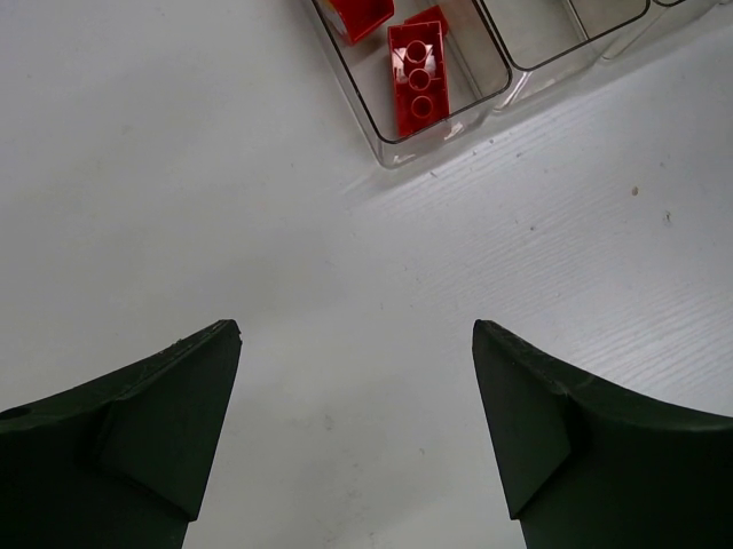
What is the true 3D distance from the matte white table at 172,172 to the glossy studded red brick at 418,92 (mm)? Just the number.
170
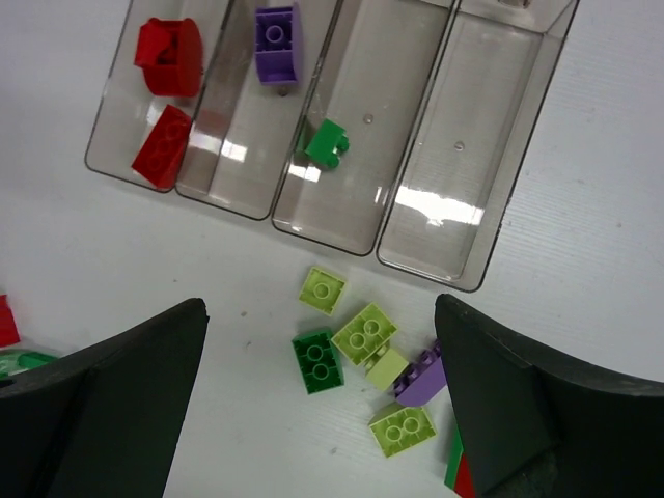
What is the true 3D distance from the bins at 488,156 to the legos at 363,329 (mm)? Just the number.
178
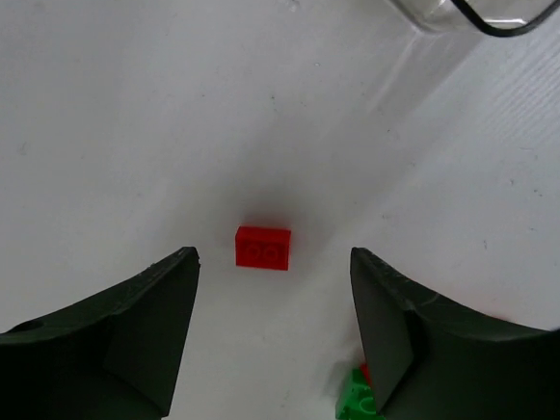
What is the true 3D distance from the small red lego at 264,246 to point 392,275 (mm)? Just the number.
69
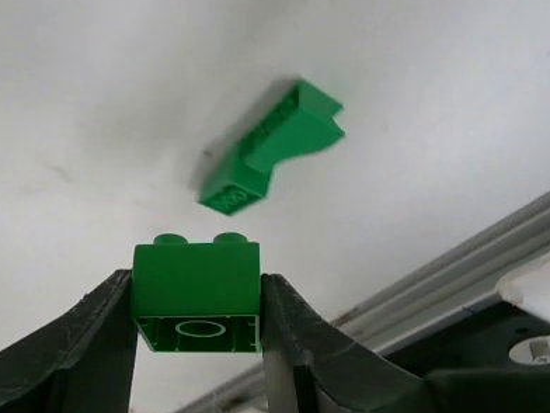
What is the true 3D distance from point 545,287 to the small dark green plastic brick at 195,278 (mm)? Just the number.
197
